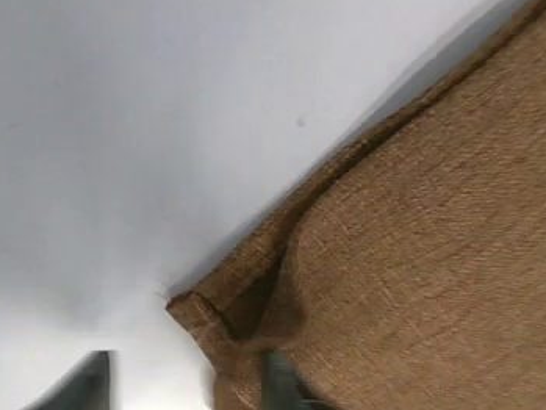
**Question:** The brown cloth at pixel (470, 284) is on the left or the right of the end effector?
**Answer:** Confirmed: right.

